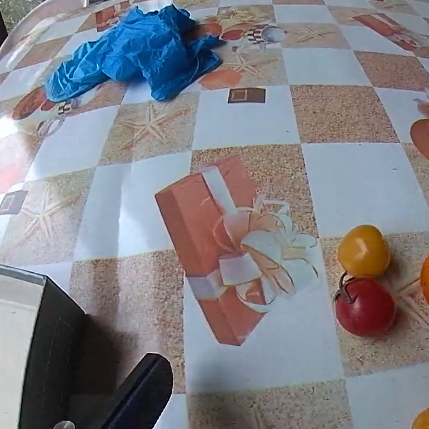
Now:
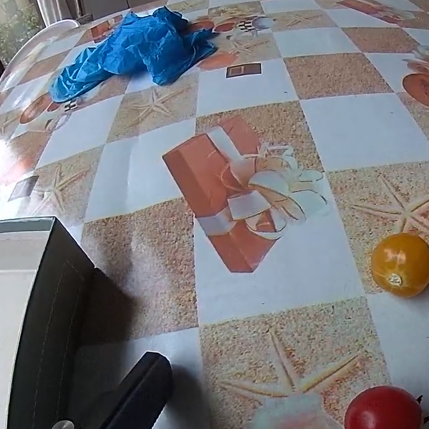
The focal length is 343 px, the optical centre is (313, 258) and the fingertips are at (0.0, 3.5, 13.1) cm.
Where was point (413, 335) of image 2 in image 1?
[384, 419]
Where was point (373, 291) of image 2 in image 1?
[352, 374]
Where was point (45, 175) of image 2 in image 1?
[35, 193]
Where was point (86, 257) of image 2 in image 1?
[76, 305]
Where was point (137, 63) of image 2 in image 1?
[136, 71]
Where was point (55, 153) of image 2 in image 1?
[46, 166]
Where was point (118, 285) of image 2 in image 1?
[108, 338]
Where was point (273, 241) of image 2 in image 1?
[261, 314]
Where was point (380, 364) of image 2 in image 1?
out of view
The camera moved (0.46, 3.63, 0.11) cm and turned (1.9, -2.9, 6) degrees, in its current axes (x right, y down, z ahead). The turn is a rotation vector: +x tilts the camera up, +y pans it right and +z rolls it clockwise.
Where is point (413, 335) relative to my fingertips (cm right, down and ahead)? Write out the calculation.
Same point in image 1: (384, 419)
Lens distortion: too large to triangulate
Estimated depth ≈ 11.8 cm
Right of the camera ≈ 3.6 cm
Down from the camera ≈ 2.8 cm
From the fingertips = (right, down, depth) − fingertips = (3.6, 2.8, 11.8) − (0.0, 3.5, 13.1) = (3.6, -0.7, -1.3) cm
Is that point where the fingertips would close? maybe
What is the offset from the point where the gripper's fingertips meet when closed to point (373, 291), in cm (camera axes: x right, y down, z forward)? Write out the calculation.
Same point in image 1: (352, 374)
Lens distortion: small
Without the rotation = (352, 374) rotated by (-1.9, 2.9, -6) degrees = (383, 382)
Shift in y = 382 − 291 = 91 px
Pixels from centre = 382 − 258 = 124 px
Depth = (focal length × move down − pixels from centre × move ahead) / shift = (343 × 3.63 − 124 × 0.11) / 91 = (1245.09 − 13.64) / 91 = 1231.45 / 91 = 13.5 cm
Right of the camera = (x − centre x) × depth / focal length = (373 − 313) × 13.5 / 343 = 2.4 cm
Down from the camera = (y − centre y) × depth / focal length = (291 − 258) × 13.5 / 343 = 1.3 cm
From the fingertips = (right, down, depth) − fingertips = (2.4, 1.3, 13.5) − (0.0, 3.5, 13.1) = (2.4, -2.2, 0.4) cm
Is that point where the fingertips would close? no
